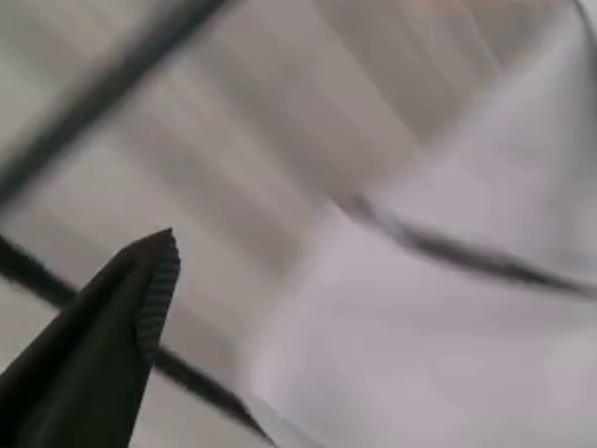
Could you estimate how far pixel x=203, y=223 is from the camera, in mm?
1188 mm
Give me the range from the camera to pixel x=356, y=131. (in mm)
1206 mm
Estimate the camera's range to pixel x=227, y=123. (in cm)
111.6 cm
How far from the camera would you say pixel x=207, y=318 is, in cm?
128.7 cm
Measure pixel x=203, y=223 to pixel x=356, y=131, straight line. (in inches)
12.9 in
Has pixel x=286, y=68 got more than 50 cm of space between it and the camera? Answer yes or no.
Yes
